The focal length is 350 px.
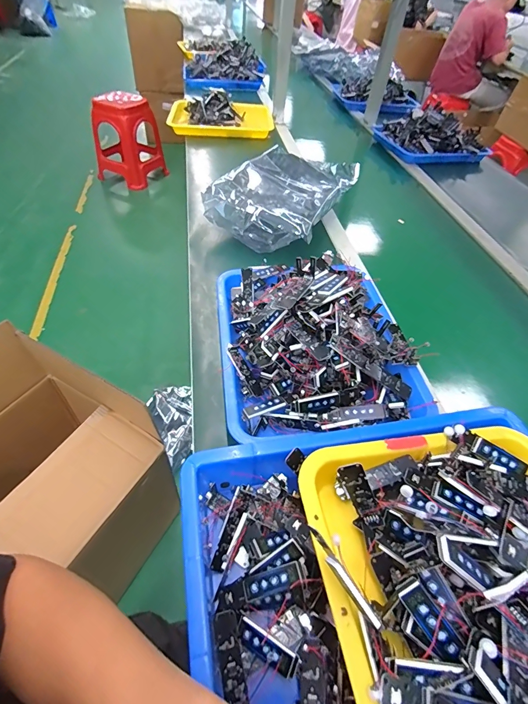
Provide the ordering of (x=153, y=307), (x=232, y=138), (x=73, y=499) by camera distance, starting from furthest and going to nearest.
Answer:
(x=153, y=307), (x=232, y=138), (x=73, y=499)

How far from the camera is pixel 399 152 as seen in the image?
110.7cm

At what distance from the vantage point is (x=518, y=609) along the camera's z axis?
23.6 centimetres

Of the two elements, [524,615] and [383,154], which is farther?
[383,154]

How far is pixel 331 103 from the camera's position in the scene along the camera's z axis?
163.0 centimetres

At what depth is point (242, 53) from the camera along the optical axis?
5.277 feet

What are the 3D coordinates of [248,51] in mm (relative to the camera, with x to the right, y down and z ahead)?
(-74, -1431, 1673)

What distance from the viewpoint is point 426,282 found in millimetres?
1217

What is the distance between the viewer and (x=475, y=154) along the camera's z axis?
1.106 m

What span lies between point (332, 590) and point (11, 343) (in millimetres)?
754

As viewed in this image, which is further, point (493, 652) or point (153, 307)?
point (153, 307)

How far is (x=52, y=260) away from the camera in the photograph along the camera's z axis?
1.886m

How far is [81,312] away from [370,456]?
63.77 inches

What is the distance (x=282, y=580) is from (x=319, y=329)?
0.904 ft

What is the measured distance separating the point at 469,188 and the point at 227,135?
0.826 metres

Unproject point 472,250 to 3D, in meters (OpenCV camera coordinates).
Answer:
(0.628, -0.304, 1.055)

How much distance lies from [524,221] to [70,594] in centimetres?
142.9

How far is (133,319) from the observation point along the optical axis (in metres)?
1.606

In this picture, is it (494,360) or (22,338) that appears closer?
(22,338)

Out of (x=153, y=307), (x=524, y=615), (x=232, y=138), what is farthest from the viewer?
(x=153, y=307)

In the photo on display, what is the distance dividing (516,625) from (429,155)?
1174mm

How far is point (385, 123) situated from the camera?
1.189 m

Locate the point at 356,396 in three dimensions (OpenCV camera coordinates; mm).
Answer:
(116, 56, 440)
